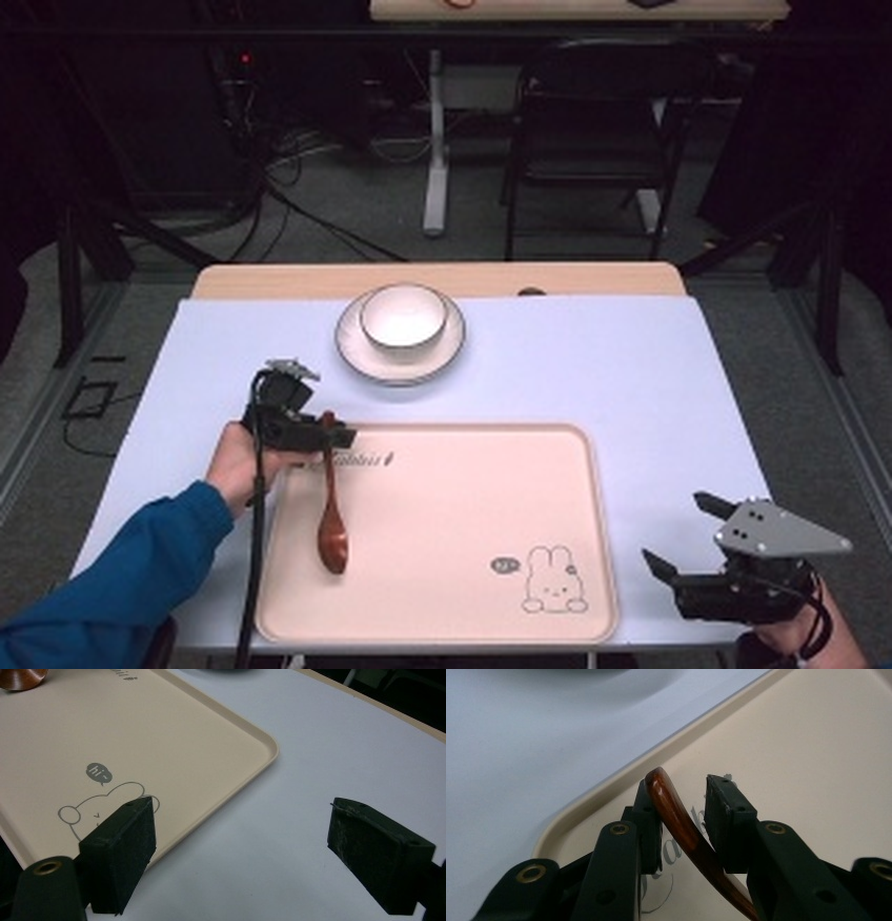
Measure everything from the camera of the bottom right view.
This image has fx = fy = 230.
Prompt: How far is the spoon handle at (672, 811) from where the picture was taken in centimeters?
Response: 8.5 cm.

Prompt: farther from camera: the spot at (828, 734) than the spot at (864, 846)?
Response: Yes.

Prompt: How far away from the viewer does the spot at (747, 773) sit in centimeters?
Response: 15.9 cm.

Prompt: Could you check which is nearer to the camera, the spot at (514, 706) or the spot at (862, 803)?
Response: The spot at (514, 706).

Prompt: the camera and the spot at (752, 757) less than 30 cm apart?
Response: Yes.

Prompt: What is the distance between the camera and the spot at (695, 729) in centimeters?
Response: 14.6 cm.

